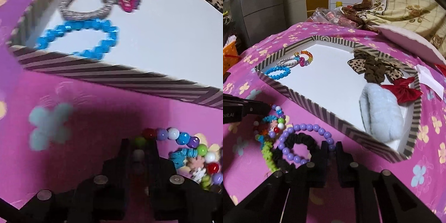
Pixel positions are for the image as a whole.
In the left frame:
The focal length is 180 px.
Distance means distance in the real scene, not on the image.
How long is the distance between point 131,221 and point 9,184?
97 mm

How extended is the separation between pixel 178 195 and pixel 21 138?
0.117 metres

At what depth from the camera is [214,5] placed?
0.583 feet

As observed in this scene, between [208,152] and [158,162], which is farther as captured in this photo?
[208,152]

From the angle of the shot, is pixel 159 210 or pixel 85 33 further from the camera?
pixel 85 33

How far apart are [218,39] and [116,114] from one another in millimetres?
140

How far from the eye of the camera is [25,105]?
138 mm

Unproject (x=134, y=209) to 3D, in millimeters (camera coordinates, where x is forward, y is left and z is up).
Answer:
(121, -14, -73)

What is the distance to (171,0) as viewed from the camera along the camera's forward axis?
0.176 meters

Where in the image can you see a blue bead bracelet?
[80,40]

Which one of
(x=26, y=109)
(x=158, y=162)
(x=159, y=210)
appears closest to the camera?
(x=159, y=210)

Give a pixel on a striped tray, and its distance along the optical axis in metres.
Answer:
(140, 82), 0.123 metres

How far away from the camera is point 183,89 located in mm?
118

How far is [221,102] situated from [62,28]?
0.150 metres

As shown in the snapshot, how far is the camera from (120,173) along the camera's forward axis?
0.089 metres

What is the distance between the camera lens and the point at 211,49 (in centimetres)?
15.9

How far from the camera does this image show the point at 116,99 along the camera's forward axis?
0.470 ft

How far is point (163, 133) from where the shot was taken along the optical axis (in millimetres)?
134

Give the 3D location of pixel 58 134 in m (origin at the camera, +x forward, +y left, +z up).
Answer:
(0.134, 0.041, -0.018)

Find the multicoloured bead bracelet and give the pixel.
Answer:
[181, 137]
